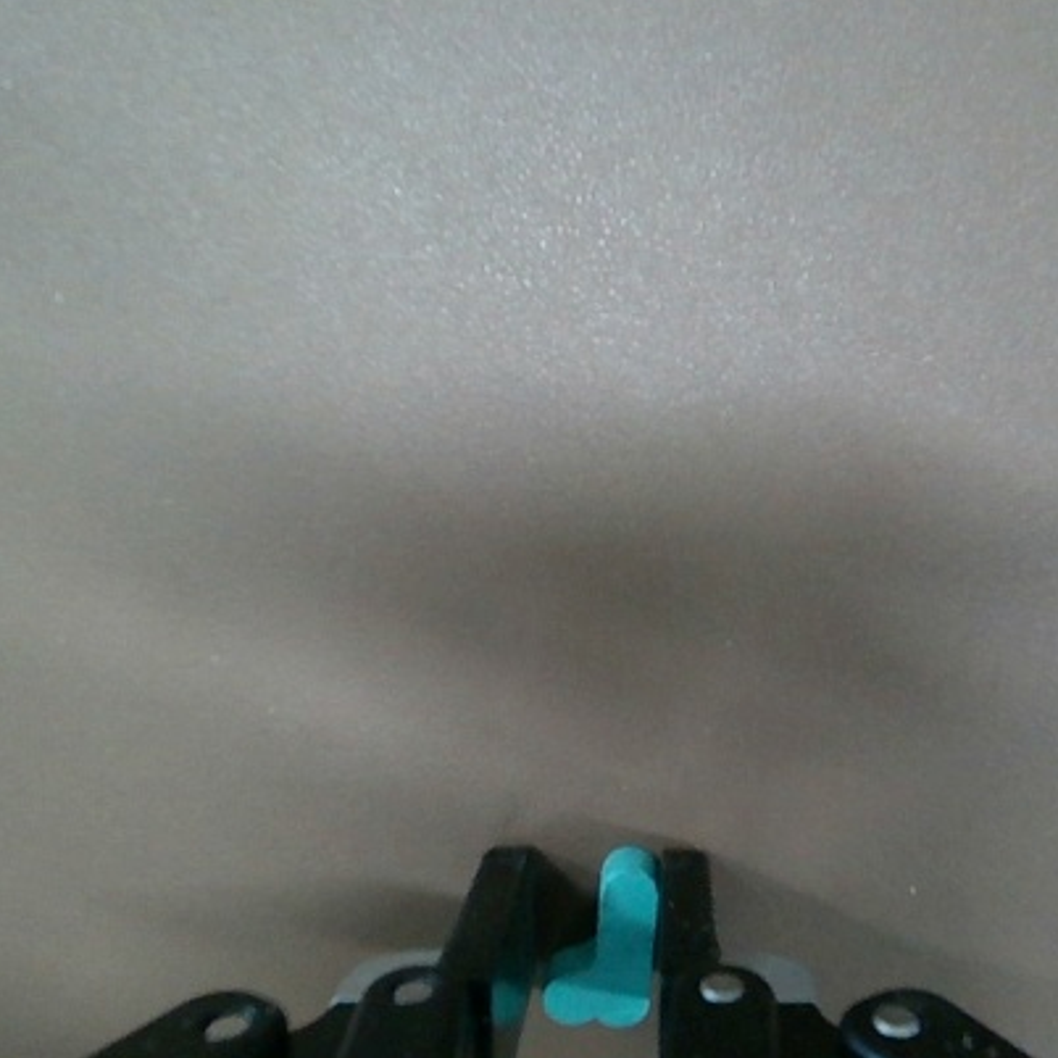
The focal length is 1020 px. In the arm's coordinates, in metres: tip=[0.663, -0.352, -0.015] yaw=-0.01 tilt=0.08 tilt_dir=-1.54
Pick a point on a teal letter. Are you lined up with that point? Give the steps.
Teal letter: pixel (609, 940)
Where the gripper would land: (596, 910)
Gap right in the image ≈ 0.003 m
Gap up in the image ≈ 0.004 m
Image right, in the arm's axes = (cos(yaw), sin(yaw)) = (cos(-0.01), sin(-0.01)) = (1.000, -0.010)
Image up, in the arm's axes = (-sin(yaw), cos(yaw)) = (0.010, 1.000)
Move = gap right × image right + gap up × image up = 0.003 × (1.000, -0.010) + 0.004 × (0.010, 1.000) = (0.003, 0.004) m
New position = tip + move = (0.663, -0.352) + (0.003, 0.004) = (0.666, -0.348) m
Length of the move = √(0.003² + 0.004²) = 0.005 m
Lined up (within 0.02 m)? 0.005 < 0.02, so yes
